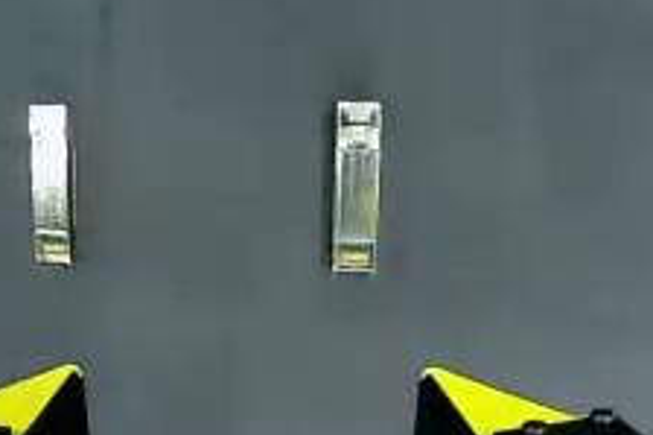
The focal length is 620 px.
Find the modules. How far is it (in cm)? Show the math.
Position in the image: (51, 179)
Opposite edges: (49, 105), (55, 263)
Apparent size = sqrt((55 - 49)^2 + (263 - 105)^2) = 158 px
Actual size: about 5.7 cm
Depth = focal length * actual size / apparent size = 620 * 5.7 / 158 = 22.4 cm
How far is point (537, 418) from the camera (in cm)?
8.4
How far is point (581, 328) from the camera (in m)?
0.20
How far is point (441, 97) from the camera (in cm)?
20.2
